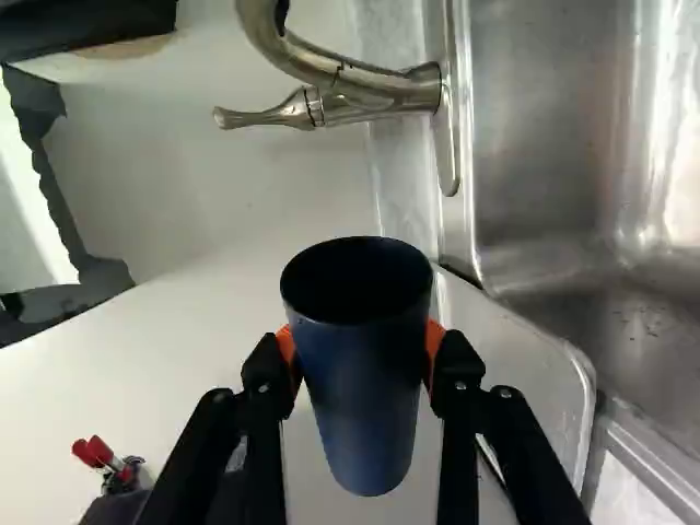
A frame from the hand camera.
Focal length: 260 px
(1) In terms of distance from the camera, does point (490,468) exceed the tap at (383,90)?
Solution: Yep
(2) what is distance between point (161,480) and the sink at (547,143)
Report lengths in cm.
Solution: 42.1
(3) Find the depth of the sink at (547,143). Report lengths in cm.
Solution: 30.3
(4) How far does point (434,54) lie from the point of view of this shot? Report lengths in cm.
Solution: 31.4
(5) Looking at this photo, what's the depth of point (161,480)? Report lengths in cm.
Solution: 8.7
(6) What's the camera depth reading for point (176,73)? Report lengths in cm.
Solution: 37.1
